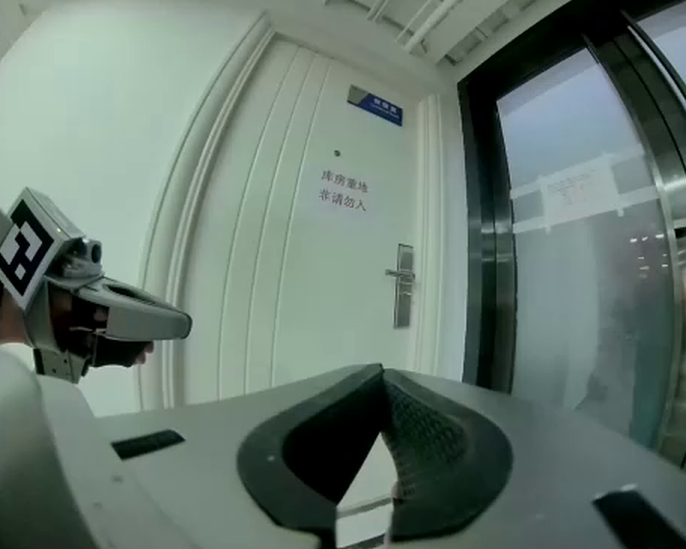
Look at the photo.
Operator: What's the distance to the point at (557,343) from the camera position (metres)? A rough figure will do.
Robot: The camera is 0.64 m from the point at (557,343).
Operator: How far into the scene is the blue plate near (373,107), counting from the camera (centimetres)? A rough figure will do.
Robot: Roughly 84 cm.
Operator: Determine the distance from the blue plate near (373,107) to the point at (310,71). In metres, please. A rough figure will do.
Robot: ~0.31 m
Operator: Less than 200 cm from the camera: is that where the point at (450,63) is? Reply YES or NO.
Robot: YES
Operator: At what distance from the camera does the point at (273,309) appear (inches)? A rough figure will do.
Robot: The point at (273,309) sits about 28 in away.
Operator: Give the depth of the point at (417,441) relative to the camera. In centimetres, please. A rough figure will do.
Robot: Approximately 8 cm.
